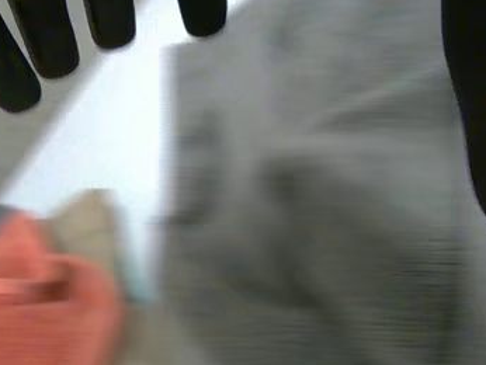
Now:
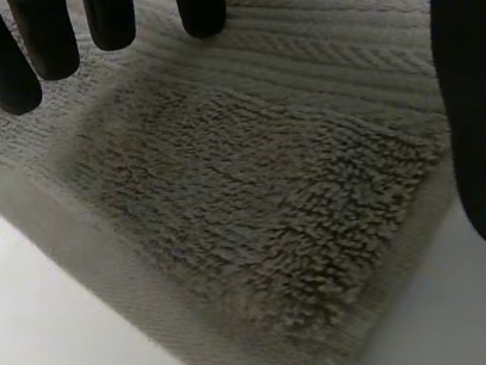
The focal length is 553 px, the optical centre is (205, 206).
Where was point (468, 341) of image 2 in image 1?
out of view
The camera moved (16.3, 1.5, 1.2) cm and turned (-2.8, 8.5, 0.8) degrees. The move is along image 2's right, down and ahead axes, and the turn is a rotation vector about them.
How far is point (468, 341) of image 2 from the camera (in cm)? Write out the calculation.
In image 1: out of view, so can't triangulate
Depth by eye: about 9.9 cm
